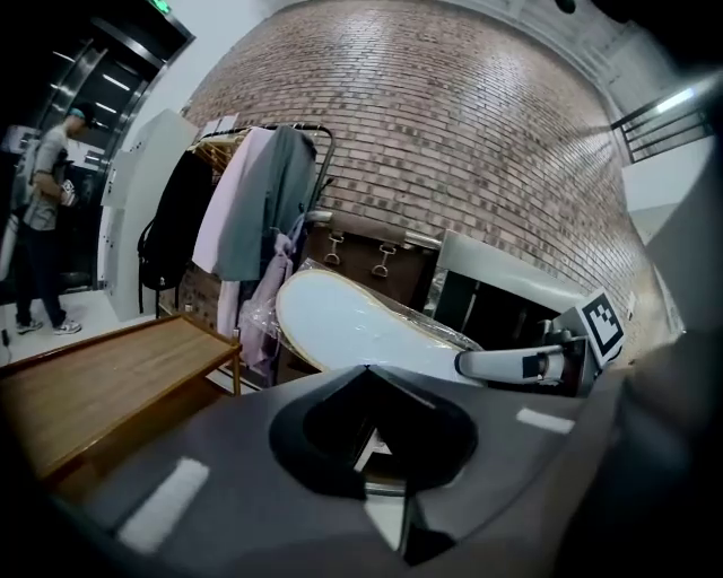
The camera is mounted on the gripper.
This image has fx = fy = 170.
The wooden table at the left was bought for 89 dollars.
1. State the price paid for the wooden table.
89 dollars
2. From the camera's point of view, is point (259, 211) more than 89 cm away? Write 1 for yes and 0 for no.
0
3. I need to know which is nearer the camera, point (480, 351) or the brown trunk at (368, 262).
point (480, 351)
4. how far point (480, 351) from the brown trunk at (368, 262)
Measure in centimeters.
26.2
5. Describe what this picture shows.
A fisheye view of an indoor space with a brick wall, hanging clothes, a white board wrapped in clear plastic, a wooden table and someone standing at the left.
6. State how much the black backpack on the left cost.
The photo can't show what the backpack cost.
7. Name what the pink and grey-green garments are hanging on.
A clothes rack
